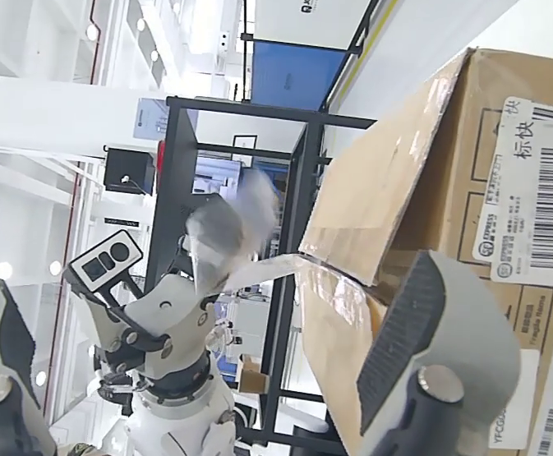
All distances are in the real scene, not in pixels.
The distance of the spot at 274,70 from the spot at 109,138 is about 1.67 meters.
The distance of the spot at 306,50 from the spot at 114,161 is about 1.94 meters.
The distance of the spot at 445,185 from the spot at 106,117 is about 3.88 meters.
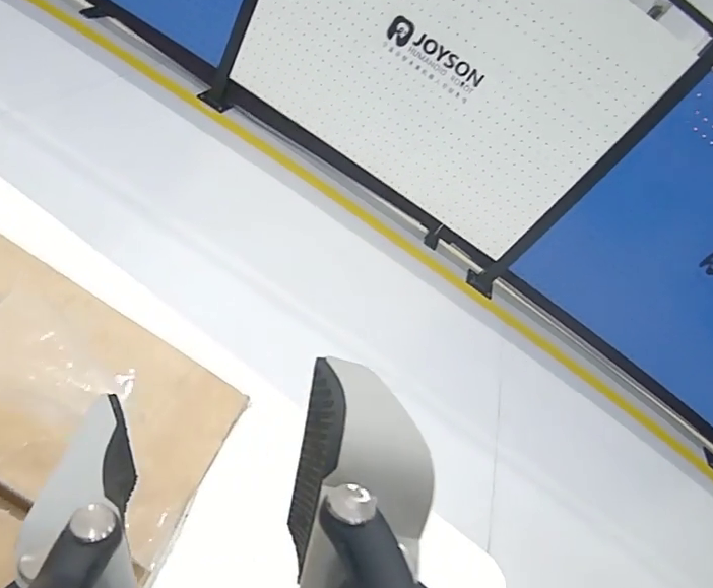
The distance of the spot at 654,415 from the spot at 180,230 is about 2.29 meters.
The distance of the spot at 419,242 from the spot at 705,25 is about 1.20 meters.
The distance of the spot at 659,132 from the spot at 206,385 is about 2.30 meters.
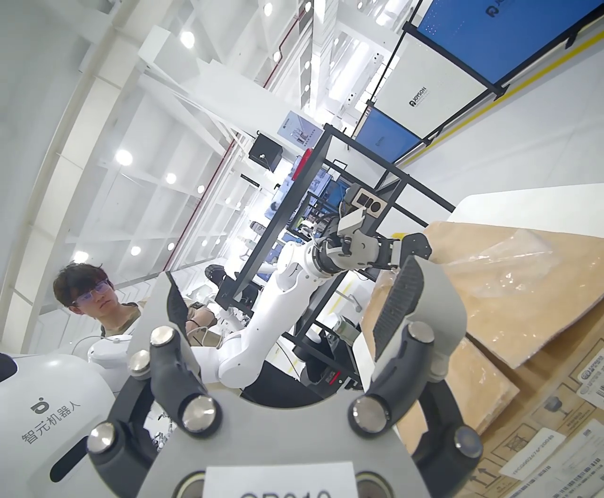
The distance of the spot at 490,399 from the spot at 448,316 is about 0.15 meters.
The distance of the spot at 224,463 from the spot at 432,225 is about 0.44 meters.
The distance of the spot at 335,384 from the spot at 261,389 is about 0.56 meters.
